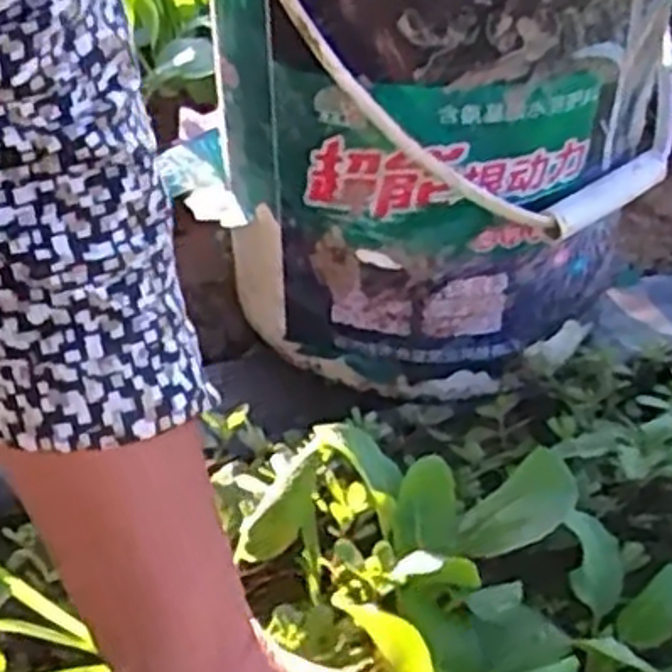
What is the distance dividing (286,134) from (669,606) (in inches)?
12.47

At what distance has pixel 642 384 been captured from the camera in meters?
0.719

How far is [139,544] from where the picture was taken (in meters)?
0.368

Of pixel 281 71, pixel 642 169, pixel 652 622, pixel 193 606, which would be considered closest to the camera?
pixel 193 606

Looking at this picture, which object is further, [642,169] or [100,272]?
[642,169]

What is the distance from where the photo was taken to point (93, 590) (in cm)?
37.4

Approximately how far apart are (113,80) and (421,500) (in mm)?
279

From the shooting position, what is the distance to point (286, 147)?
606 mm

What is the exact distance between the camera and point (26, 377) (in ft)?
1.131

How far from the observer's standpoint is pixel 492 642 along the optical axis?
49.2 centimetres

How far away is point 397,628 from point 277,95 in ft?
1.012

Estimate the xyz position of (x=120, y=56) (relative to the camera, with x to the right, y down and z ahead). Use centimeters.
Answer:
(-7.2, -9.3, 33.9)

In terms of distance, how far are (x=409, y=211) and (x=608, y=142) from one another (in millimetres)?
127

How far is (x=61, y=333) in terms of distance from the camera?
1.112ft

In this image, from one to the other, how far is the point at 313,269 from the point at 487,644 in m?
0.257

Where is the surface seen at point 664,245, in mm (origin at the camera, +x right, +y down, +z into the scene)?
(272, -76, 886)

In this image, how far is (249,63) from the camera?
59.8cm

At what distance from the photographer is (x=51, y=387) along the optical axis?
345 mm

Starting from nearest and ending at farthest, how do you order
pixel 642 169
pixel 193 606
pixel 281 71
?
pixel 193 606 < pixel 281 71 < pixel 642 169

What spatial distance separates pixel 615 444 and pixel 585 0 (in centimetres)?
23.7

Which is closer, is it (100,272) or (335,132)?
(100,272)

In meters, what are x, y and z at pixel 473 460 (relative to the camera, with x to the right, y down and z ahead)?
(0.077, 0.069, 0.606)

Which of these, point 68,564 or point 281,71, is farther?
point 281,71
